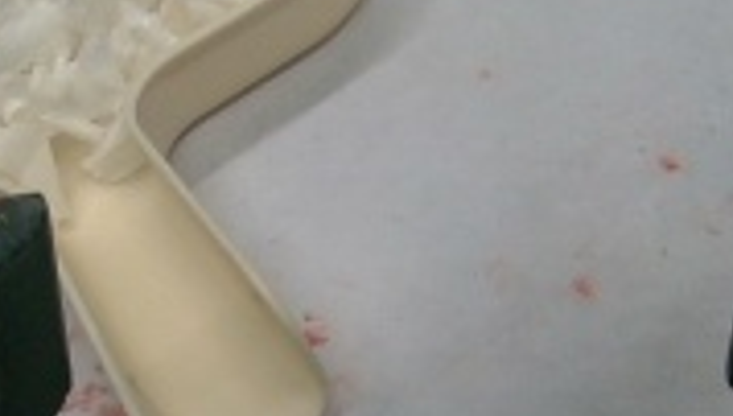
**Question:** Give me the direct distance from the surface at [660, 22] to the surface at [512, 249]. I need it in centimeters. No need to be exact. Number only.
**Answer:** 6

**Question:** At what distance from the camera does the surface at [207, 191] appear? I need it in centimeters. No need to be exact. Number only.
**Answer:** 18

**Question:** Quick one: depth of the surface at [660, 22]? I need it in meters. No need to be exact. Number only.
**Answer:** 0.18

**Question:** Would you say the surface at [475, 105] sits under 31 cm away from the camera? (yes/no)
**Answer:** yes

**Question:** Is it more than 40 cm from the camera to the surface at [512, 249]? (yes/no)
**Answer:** no

